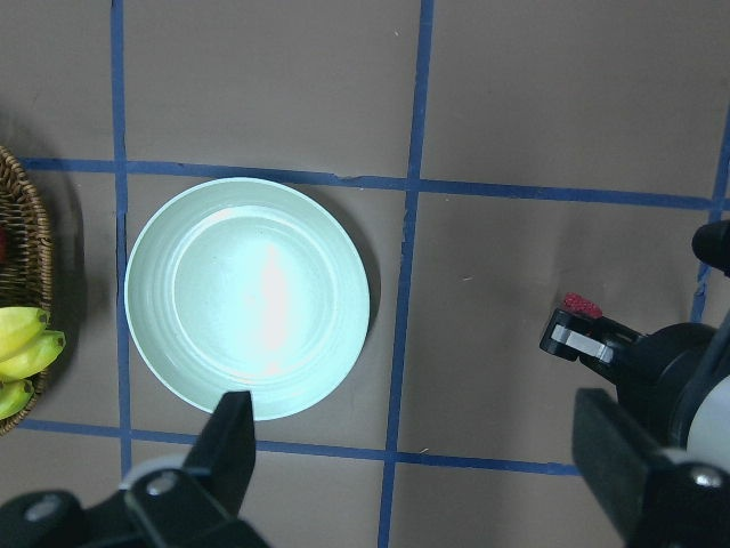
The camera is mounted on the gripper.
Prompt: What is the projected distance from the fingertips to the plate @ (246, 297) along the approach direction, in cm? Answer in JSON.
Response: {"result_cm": 27.7}

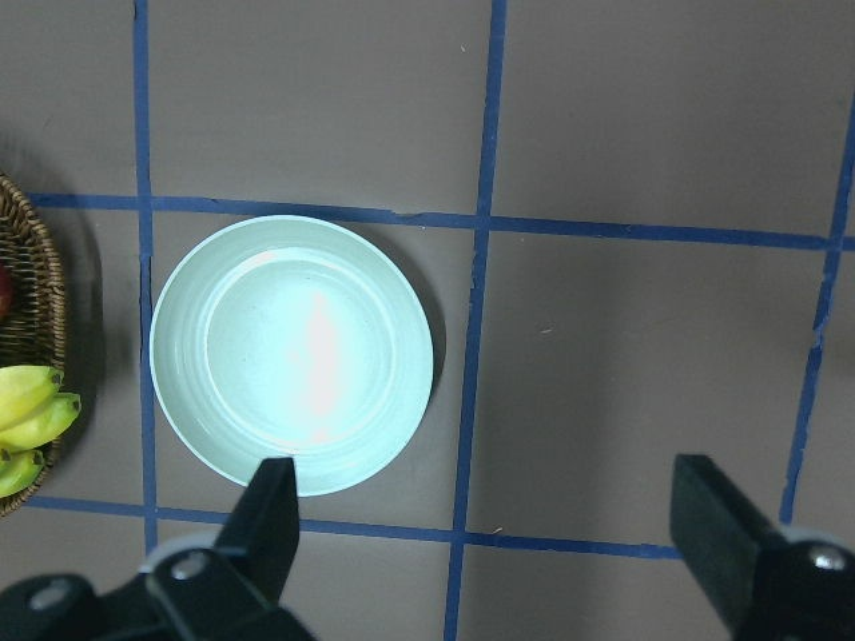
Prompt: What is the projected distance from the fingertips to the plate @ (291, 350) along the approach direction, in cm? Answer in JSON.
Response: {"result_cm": 28.1}

